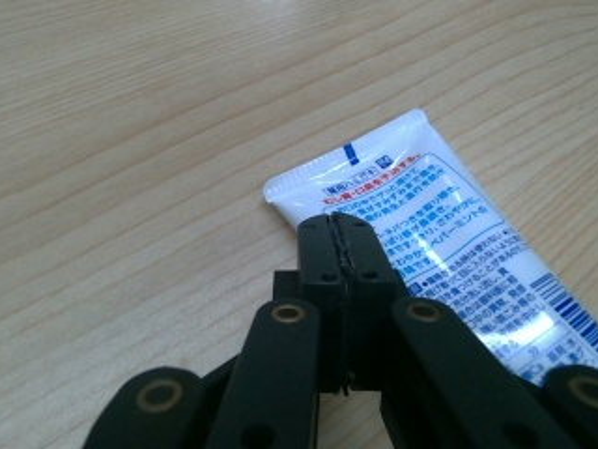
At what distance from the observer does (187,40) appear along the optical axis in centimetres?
15.5

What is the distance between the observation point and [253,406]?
2.04 inches

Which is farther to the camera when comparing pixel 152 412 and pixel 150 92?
pixel 150 92

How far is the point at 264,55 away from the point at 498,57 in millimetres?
92

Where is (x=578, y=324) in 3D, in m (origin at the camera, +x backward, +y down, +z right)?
(-0.096, 0.023, 0.065)

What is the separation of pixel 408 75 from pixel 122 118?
10.6 cm

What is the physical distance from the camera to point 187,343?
11.3 centimetres

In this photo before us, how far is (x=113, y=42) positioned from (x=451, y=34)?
0.133 m

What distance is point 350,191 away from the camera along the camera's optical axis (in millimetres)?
118

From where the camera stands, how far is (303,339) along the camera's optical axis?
0.214 ft

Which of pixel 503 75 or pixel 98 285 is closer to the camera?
pixel 98 285

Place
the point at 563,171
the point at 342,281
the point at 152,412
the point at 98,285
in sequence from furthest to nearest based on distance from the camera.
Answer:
1. the point at 563,171
2. the point at 98,285
3. the point at 342,281
4. the point at 152,412

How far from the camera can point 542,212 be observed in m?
0.137

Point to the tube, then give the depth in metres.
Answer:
[453, 244], 0.112 metres

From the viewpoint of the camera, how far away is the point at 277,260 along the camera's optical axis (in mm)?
124

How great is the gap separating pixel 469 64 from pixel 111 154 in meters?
0.138

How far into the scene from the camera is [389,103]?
150 millimetres

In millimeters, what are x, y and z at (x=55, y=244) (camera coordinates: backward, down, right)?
(-121, 6, -74)
